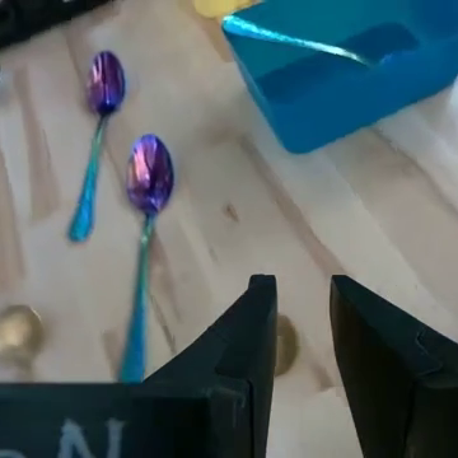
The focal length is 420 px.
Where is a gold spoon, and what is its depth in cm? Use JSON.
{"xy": [18, 337], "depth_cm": 29.6}
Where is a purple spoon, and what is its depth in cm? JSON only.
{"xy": [149, 186], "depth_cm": 33.5}
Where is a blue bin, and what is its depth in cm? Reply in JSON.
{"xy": [323, 96], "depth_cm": 30.1}
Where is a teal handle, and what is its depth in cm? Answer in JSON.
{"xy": [80, 228], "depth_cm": 35.1}
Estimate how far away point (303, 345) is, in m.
0.28
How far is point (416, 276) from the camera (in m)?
0.29
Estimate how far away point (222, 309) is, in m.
0.30
